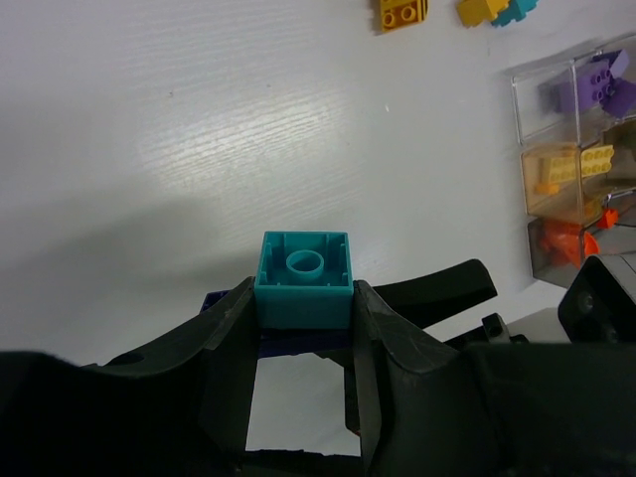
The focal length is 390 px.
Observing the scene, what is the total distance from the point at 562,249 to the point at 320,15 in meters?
0.353

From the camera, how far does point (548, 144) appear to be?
391mm

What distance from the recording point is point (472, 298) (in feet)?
0.624

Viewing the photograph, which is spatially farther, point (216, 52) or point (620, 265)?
point (216, 52)

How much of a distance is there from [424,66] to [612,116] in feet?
0.723

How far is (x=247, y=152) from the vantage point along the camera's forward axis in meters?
0.278

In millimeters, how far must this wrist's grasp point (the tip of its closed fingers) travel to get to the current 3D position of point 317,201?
169

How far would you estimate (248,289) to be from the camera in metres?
0.129

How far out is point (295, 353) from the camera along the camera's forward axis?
5.58 inches

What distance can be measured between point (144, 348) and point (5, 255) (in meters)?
0.204

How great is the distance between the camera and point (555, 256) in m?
0.438

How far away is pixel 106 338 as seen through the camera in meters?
0.258

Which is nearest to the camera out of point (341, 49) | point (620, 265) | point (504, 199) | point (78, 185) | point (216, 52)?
point (620, 265)

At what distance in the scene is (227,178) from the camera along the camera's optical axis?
275mm

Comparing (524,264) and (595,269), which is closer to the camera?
(595,269)

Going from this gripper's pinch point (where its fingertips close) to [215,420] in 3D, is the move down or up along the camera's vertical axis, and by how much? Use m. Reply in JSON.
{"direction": "down", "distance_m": 0.021}

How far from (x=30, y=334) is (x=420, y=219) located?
1.021 ft

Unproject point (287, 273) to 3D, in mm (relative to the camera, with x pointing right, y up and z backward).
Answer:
(-11, -10, -135)

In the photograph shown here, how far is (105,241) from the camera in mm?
247

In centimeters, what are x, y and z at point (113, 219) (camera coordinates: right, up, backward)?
(-13.2, 1.6, -24.6)

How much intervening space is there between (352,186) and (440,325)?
0.600ft

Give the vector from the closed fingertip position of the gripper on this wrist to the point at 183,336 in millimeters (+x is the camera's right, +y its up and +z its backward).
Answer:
(-26, -5, 60)

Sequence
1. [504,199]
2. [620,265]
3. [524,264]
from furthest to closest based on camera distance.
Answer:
[524,264]
[504,199]
[620,265]

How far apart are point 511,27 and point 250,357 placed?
406mm

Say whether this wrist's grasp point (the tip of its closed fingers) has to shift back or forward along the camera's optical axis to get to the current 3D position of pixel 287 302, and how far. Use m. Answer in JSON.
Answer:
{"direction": "back", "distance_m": 0.023}

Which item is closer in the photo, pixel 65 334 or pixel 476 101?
pixel 65 334

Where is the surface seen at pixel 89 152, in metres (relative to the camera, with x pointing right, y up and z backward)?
(-0.140, 0.056, -0.234)
